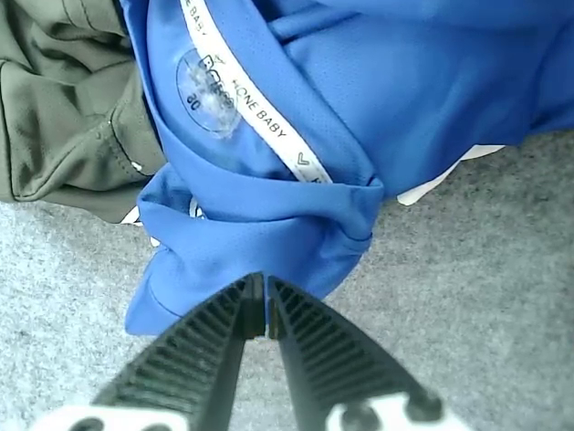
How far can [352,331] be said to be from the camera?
0.10 metres

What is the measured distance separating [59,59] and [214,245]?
0.485 feet

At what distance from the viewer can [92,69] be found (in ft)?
0.64

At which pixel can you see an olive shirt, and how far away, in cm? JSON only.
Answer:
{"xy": [61, 104], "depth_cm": 18.7}

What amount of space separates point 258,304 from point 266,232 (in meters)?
0.03

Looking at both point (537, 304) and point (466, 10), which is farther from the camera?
point (537, 304)

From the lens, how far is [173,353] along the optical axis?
0.296 ft

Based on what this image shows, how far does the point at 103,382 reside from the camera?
0.26m

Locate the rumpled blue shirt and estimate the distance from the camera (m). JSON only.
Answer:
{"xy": [298, 96], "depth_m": 0.144}

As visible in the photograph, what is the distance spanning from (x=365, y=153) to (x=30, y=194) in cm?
14.5

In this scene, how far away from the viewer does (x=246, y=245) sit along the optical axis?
0.442ft

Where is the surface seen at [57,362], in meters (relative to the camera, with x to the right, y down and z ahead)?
(-0.144, 0.092, 0.259)

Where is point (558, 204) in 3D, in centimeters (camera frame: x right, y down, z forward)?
(13.1, -0.6, 19.9)

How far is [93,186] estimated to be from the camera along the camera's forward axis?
0.622 ft

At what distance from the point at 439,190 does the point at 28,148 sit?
193 mm

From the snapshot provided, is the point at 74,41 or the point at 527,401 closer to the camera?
the point at 74,41

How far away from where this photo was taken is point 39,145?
186 mm

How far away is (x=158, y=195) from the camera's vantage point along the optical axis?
6.61 inches
